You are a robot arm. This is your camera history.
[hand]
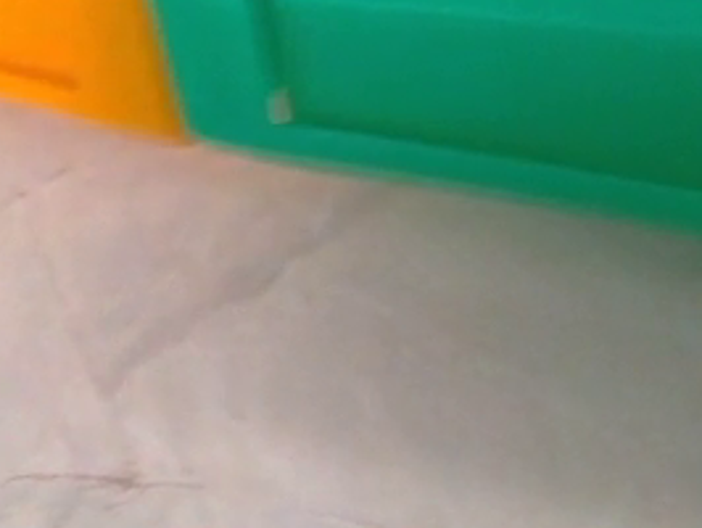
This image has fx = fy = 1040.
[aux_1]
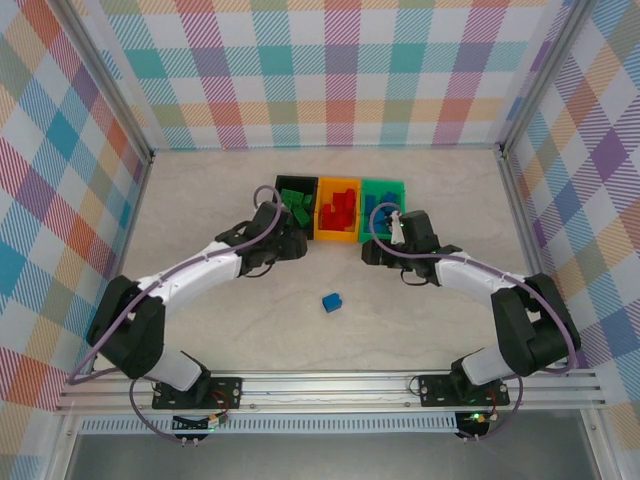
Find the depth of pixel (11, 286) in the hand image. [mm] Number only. 189
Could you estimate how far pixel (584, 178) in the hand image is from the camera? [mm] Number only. 118
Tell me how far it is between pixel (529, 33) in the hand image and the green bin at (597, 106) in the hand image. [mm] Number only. 11
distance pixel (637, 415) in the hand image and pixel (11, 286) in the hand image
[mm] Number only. 112
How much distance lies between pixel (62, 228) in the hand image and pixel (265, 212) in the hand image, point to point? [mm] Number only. 41
